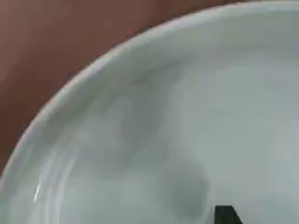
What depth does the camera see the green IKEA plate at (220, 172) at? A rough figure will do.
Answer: 15 centimetres
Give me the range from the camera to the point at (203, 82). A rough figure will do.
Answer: 14 centimetres
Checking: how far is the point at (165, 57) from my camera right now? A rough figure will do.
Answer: 13 centimetres
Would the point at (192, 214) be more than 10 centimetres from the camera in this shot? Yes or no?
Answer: Yes
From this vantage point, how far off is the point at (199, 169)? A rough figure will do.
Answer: 15 centimetres
